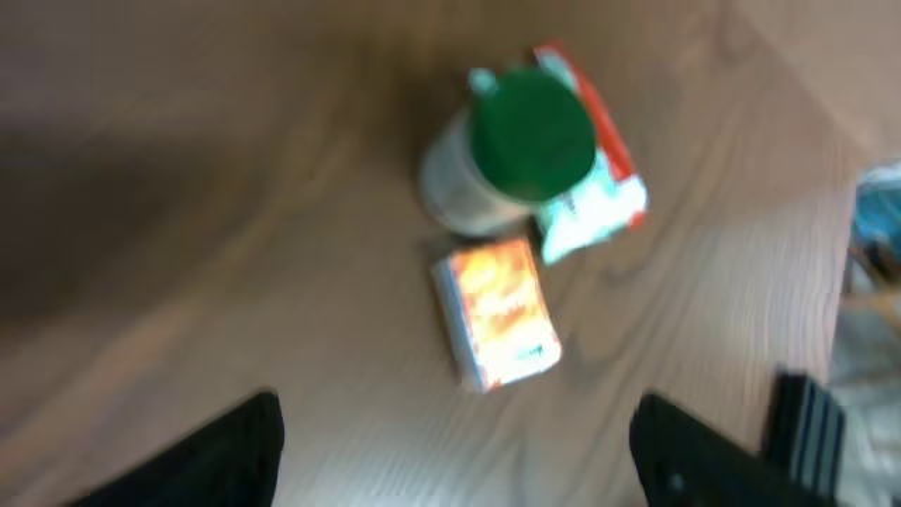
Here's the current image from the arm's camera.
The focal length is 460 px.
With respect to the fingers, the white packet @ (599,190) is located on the right.
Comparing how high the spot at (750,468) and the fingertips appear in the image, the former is lower.
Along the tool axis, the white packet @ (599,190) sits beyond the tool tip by 225 mm.
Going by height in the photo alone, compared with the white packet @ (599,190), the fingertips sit lower.
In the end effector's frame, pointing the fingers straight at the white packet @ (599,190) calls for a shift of 98 mm right and 25 mm down.
